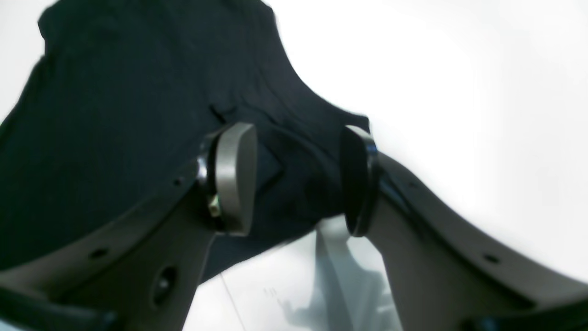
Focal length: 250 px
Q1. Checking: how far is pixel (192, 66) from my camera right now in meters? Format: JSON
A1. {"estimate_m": 0.260}

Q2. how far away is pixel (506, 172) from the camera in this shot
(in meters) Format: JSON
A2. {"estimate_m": 0.173}

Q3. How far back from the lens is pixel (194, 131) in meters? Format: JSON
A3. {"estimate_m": 0.247}

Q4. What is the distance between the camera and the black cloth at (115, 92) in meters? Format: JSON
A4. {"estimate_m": 0.267}

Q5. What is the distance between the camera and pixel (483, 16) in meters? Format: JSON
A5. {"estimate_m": 0.193}

